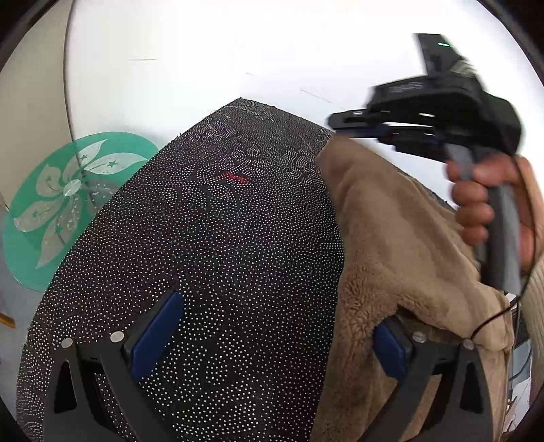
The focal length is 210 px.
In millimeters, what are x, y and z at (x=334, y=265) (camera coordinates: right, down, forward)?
(57, 31, 172)

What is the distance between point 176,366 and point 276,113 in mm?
428

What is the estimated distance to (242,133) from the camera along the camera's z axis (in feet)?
0.898

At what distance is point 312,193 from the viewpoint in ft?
0.749

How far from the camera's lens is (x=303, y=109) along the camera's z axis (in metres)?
0.396

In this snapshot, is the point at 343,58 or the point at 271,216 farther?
the point at 343,58

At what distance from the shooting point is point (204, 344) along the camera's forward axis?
0.103 metres

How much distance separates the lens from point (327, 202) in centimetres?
22.6

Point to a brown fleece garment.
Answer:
(391, 245)

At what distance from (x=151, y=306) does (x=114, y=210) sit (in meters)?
0.085

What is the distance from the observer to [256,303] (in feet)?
0.430

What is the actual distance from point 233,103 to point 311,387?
1.446 ft

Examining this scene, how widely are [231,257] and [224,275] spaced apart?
0.050 feet

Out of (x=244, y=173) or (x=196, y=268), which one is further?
(x=244, y=173)

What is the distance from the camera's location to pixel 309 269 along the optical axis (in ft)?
0.529

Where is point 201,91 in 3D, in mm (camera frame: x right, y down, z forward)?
(-157, -328, 403)

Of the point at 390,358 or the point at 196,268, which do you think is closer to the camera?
the point at 390,358

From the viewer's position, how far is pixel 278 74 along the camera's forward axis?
0.347 meters
